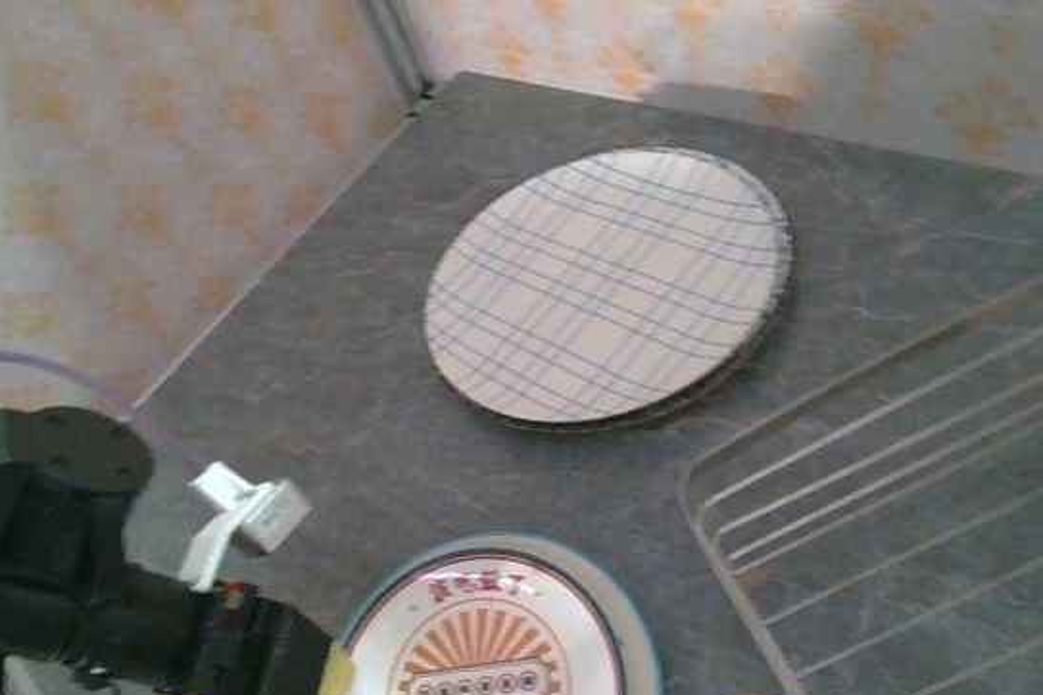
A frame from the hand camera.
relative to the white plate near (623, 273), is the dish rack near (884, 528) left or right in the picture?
right
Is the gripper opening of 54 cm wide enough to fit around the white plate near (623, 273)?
yes
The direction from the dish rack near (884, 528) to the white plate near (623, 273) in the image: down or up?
up
